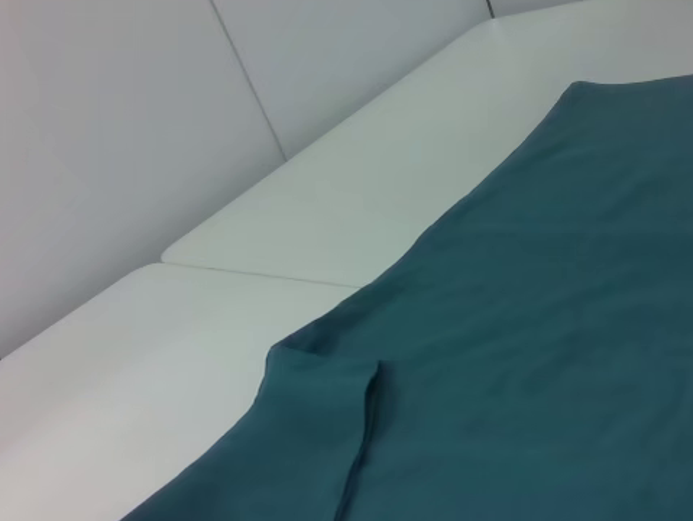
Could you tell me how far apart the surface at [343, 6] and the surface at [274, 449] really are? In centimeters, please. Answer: ~73 cm
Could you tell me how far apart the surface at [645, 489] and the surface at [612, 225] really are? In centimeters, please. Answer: ~25 cm
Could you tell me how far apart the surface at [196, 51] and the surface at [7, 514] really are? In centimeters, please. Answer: ~56 cm
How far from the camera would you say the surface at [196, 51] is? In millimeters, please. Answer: ~974 mm
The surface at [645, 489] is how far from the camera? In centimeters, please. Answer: ~37 cm
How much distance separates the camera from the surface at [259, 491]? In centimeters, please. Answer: ~47 cm
